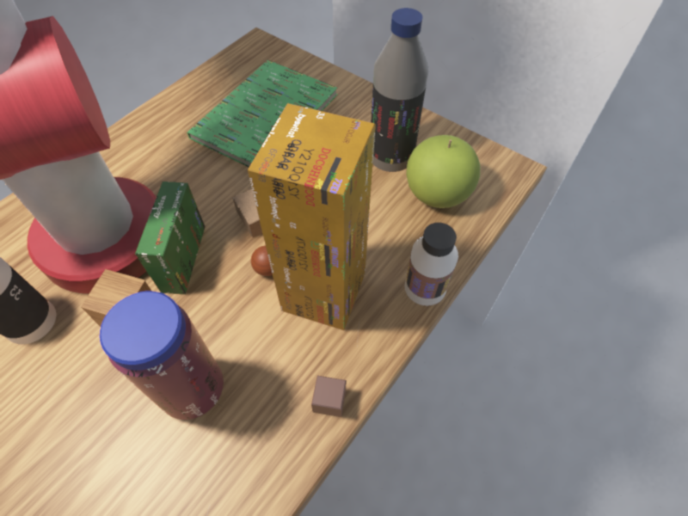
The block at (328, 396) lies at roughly 435mm from the camera.
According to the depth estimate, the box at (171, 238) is 473mm from the camera.
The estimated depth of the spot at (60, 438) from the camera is 442mm.
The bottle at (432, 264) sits 454mm from the camera.
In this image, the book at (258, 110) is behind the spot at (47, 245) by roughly 147mm.
